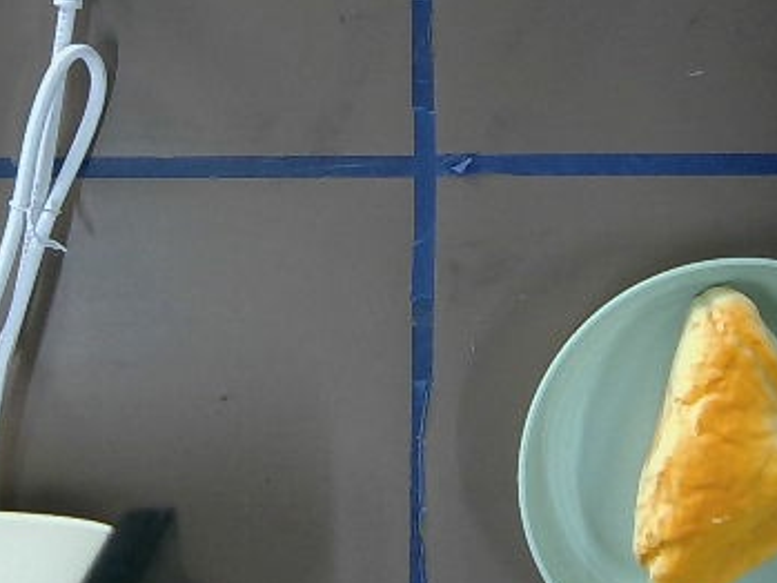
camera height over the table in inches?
The camera is 18.6 inches above the table.

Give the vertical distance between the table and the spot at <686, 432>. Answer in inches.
Measured up from the table, the spot at <686, 432> is at 1.6 inches.

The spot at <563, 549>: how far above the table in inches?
Relative to the table, the height of the spot at <563, 549> is 0.6 inches.

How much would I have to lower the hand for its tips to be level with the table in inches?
To bring its tips level with the table, the hand must descend 12.5 inches.

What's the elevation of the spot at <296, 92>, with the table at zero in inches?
Measured up from the table, the spot at <296, 92> is at 0.0 inches.

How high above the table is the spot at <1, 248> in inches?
The spot at <1, 248> is 0.6 inches above the table.

